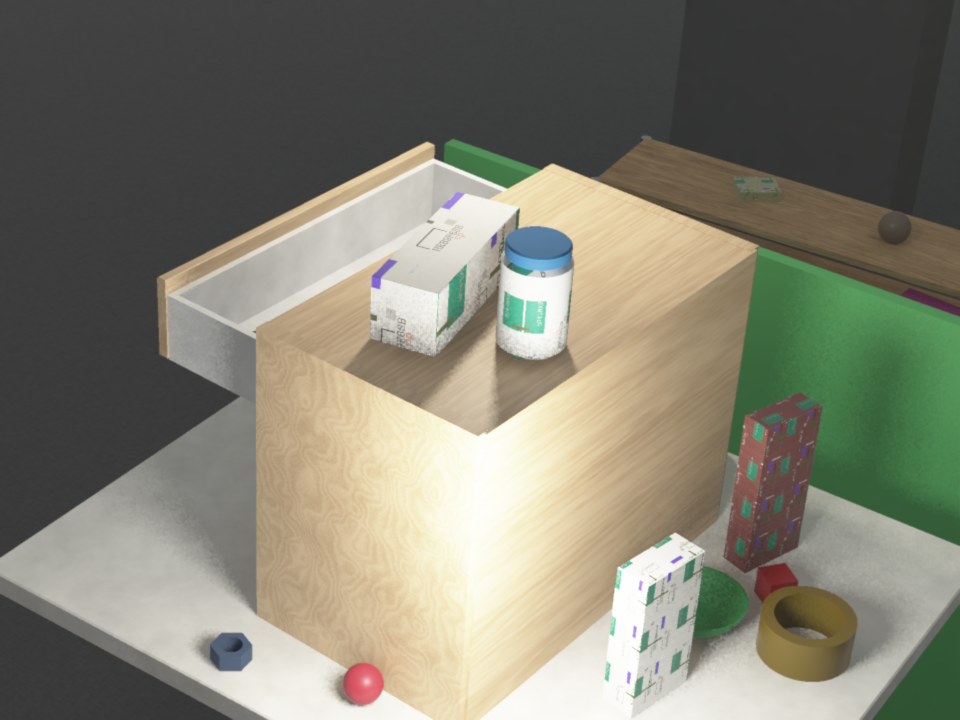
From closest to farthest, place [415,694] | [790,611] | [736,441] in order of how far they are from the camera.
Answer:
[415,694] → [790,611] → [736,441]

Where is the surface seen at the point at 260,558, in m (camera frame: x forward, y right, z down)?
(2.116, -0.233, 0.211)

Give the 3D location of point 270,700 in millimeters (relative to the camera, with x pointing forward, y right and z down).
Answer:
(2051, -215, 350)

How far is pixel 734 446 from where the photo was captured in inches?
106.16

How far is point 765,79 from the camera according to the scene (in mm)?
4360

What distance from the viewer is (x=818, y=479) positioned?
2640 mm

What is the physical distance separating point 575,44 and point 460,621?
4.00m

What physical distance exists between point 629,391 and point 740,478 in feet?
0.84

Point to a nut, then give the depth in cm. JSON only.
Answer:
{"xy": [231, 652], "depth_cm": 207.9}

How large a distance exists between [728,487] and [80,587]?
77.9cm

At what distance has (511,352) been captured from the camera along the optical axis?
6.366 ft

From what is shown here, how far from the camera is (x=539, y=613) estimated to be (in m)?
2.06

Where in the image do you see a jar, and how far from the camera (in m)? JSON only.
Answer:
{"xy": [535, 292], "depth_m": 1.897}

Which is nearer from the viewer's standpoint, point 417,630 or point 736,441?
point 417,630

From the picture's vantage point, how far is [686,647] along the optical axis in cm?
207.9

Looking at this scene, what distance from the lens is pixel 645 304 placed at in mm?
2047

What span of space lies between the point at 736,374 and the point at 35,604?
2.677 ft

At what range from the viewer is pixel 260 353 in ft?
6.49
